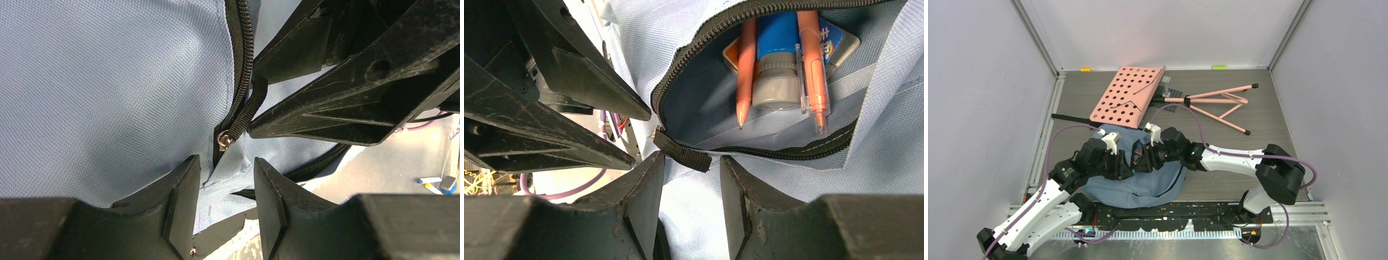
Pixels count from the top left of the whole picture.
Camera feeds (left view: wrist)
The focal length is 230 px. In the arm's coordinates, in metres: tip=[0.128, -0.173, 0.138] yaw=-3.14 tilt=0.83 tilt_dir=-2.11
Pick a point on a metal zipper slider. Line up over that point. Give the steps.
Metal zipper slider: pixel (223, 142)
Spot straight below the gripper: (220, 157)
Offset right in the picture: about -0.002 m
Offset up in the picture: about 0.012 m
Picture right, in the arm's axes = (cos(yaw), sin(yaw)) = (cos(-3.14), sin(-3.14)) = (-1.000, -0.002)
Picture up, in the arm's axes = (-sin(yaw), cos(yaw)) = (0.002, -1.000)
Move = offset right * picture right + offset up * picture up = -0.002 * (-1.000, -0.002) + 0.012 * (0.002, -1.000) = (0.002, -0.012) m
Target = tip + move = (0.128, -0.173) + (0.002, -0.012) = (0.130, -0.185) m
Length of the move = sqrt(0.002^2 + (-0.012)^2) = 0.012 m
Lined up before moving (within 0.02 m)? 0.012 < 0.02, so yes
